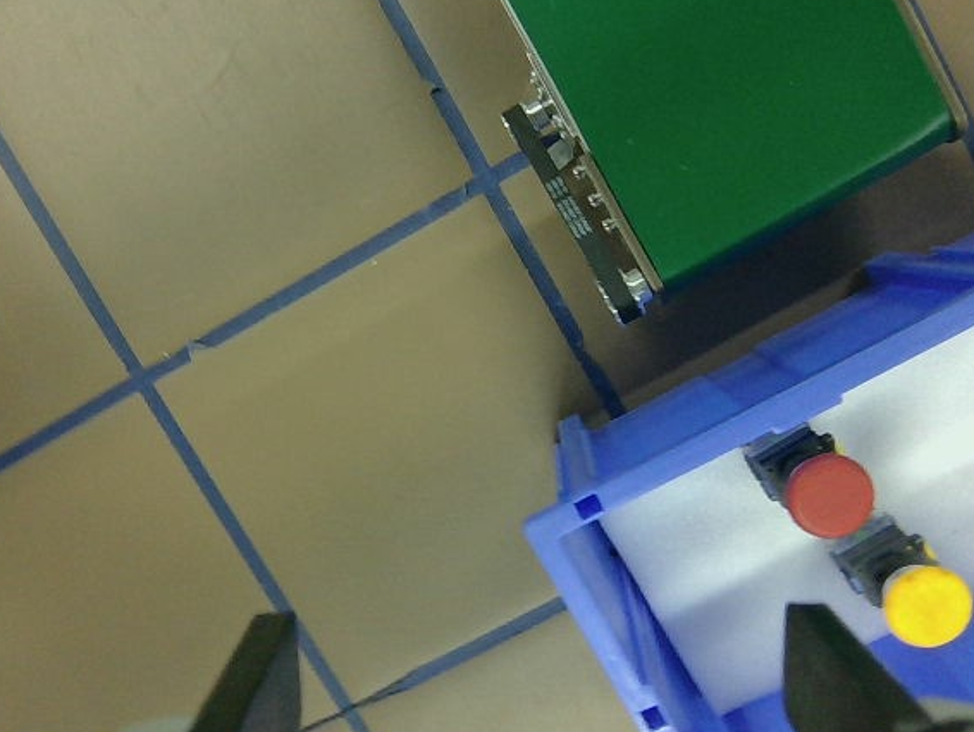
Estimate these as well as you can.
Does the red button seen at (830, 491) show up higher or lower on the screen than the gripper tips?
higher

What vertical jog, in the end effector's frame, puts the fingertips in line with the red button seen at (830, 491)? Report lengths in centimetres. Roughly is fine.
down 5 centimetres

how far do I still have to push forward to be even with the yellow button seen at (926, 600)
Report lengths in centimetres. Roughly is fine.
roughly 24 centimetres

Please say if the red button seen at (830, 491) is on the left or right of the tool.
right

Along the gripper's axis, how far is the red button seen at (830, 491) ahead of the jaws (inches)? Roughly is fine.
roughly 10 inches

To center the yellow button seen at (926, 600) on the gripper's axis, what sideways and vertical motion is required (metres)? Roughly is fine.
right 0.22 metres / down 0.11 metres

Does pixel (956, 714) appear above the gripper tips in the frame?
no

